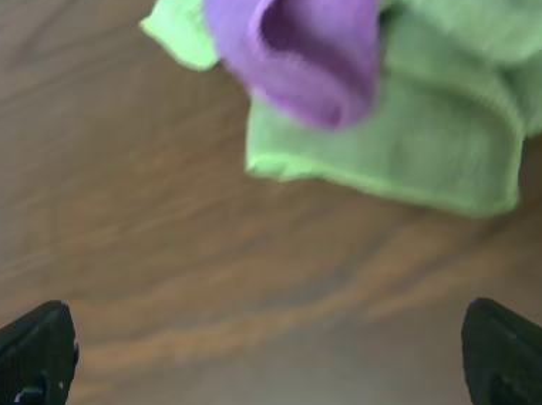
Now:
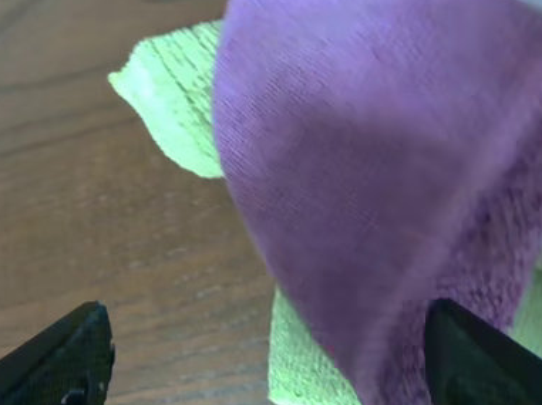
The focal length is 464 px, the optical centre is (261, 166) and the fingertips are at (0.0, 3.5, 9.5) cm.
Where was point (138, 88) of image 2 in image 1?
[160, 23]
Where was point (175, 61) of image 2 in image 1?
[182, 0]
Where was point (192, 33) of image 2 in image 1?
out of view
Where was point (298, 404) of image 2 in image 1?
[260, 156]
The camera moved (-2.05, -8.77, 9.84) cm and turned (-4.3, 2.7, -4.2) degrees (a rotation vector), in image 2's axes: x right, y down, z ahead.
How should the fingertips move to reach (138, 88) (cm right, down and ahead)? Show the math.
Same point in image 1: (160, 23)
Lens distortion: small
Without the rotation = (160, 23) rotated by (4.3, -2.7, 4.2) degrees = (146, -26)
Shift in y = -26 - 88 = -114 px
Pixels from centre = -26 - 166 = -192 px
Depth = (focal length · move down - pixels from centre · move ahead) / shift = (464 · (-8.77) - (-192) · 9.84) / (-114) = (-4069.28 - (-1889.28)) / (-114) = -2180 / (-114) = 19.1 cm
Right of the camera = (x - centre x) · depth / focal length = (138 - 261) · 19.1 / 464 = -5.1 cm
Down from the camera = (y - centre y) · depth / focal length = (88 - 166) · 19.1 / 464 = -3.2 cm
From the fingertips = (right, down, depth) - fingertips = (-5.1, -3.2, 19.1) - (0.0, 3.5, 9.5) = (-5.1, -6.7, 9.6) cm
Between the fingers? no
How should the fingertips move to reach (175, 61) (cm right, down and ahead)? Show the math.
Same point in image 1: (182, 0)
Lens distortion: small
Without the rotation = (182, 0) rotated by (4.3, -2.7, 4.2) degrees = (171, -49)
Shift in y = -49 - 61 = -110 px
Pixels from centre = -49 - 166 = -215 px
Depth = (focal length · move down - pixels from centre · move ahead) / shift = (464 · (-8.77) - (-215) · 9.84) / (-110) = (-4069.28 - (-2115.6)) / (-110) = -1953.68 / (-110) = 17.8 cm
Right of the camera = (x - centre x) · depth / focal length = (175 - 261) · 17.8 / 464 = -3.3 cm
Down from the camera = (y - centre y) · depth / focal length = (61 - 166) · 17.8 / 464 = -4.0 cm
From the fingertips = (right, down, depth) - fingertips = (-3.3, -4.0, 17.8) - (0.0, 3.5, 9.5) = (-3.3, -7.5, 8.3) cm
Between the fingers? no
